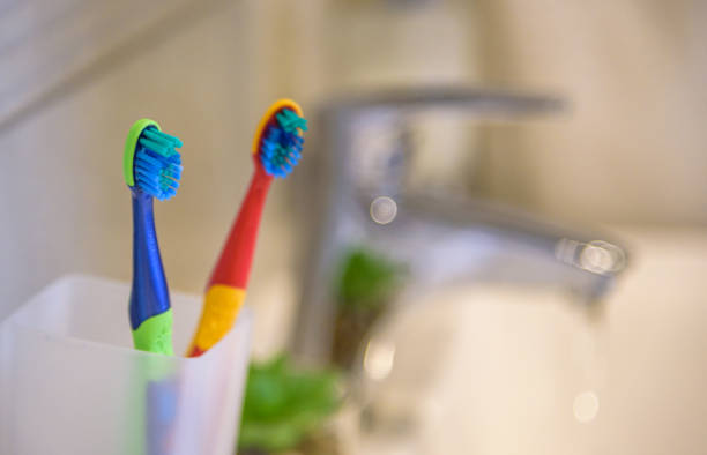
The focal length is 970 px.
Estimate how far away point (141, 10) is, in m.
0.411
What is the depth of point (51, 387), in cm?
27.6
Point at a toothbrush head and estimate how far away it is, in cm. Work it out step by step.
Location: (151, 159)
Edge pixels: (141, 119), (163, 199)
Size in pixels = √((163 − 141)² + (199 − 119)²) = 83 px
Real size ≈ 2.2 cm
Depth = focal length × real size / size in pixels = 970 × 2.2 / 83 = 25.7 cm
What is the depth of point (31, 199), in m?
0.334
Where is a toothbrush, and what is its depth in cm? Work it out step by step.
Location: (247, 222)
Edge pixels: (201, 353), (291, 102)
Size in pixels = √((291 − 201)² + (353 − 102)²) = 267 px
Real size ≈ 8.1 cm
Depth = focal length × real size / size in pixels = 970 × 8.1 / 267 = 29.4 cm
